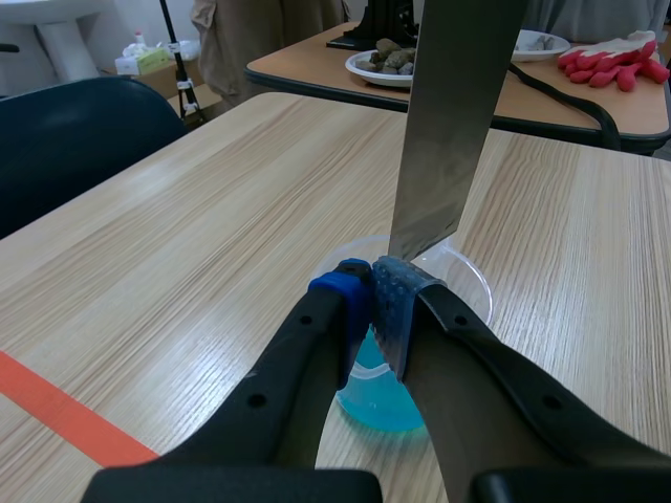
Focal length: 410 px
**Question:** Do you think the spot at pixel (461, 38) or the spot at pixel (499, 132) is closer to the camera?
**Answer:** the spot at pixel (461, 38)

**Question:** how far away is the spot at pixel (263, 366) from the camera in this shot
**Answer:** 8.0 cm

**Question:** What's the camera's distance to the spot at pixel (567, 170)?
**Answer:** 46.5 cm

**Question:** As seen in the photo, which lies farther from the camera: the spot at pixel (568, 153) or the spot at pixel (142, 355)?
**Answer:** the spot at pixel (568, 153)

